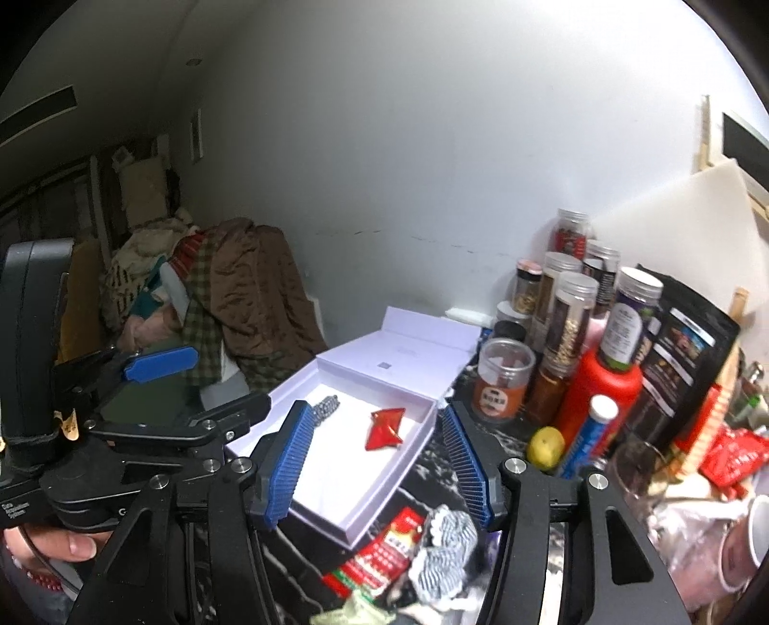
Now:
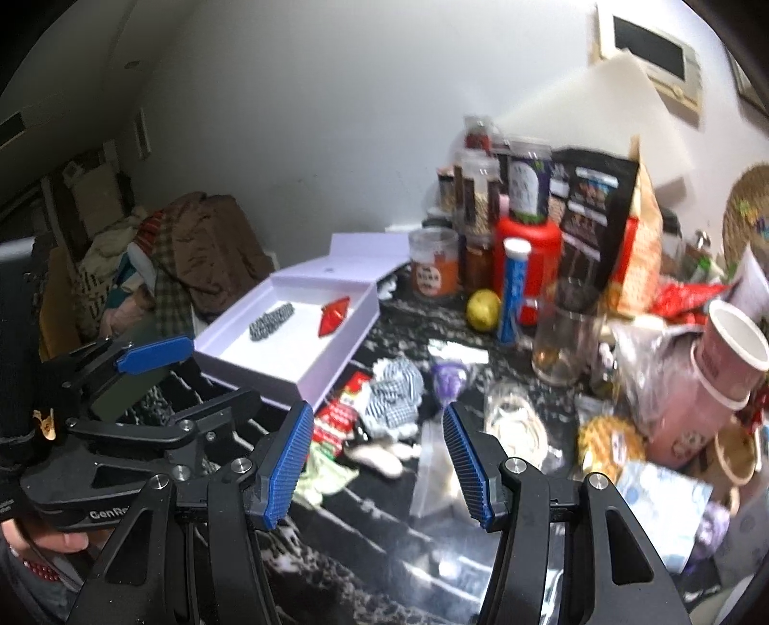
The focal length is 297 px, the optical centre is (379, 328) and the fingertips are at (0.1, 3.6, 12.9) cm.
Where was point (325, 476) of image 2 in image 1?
[362, 617]
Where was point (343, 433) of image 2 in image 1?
[386, 578]
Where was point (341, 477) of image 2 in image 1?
[378, 621]
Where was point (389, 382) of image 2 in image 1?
[446, 550]
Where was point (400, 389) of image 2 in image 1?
[456, 557]
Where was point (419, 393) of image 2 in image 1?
[471, 551]
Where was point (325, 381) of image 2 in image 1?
[371, 513]
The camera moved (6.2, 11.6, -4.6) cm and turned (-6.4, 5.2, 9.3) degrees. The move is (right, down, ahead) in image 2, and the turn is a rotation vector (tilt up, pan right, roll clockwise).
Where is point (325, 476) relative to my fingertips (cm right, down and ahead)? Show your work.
In image 1: (362, 617)
Lens distortion: too large to triangulate
Depth ~ 25.9 cm
Right of the camera ~ -5.2 cm
Down from the camera ~ 14.3 cm
From the fingertips = (right, down, depth) - fingertips = (-5.2, 14.3, 25.9) - (0.1, 3.6, 12.9) = (-5.3, 10.7, 13.0) cm
Between the fingers? no
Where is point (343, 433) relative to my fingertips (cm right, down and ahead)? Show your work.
In image 1: (386, 578)
Lens distortion: too large to triangulate
Depth ~ 30.0 cm
Right of the camera ~ -3.8 cm
Down from the camera ~ 11.1 cm
From the fingertips = (right, down, depth) - fingertips = (-3.8, 11.1, 30.0) - (0.1, 3.6, 12.9) = (-3.9, 7.5, 17.1) cm
Between the fingers? no
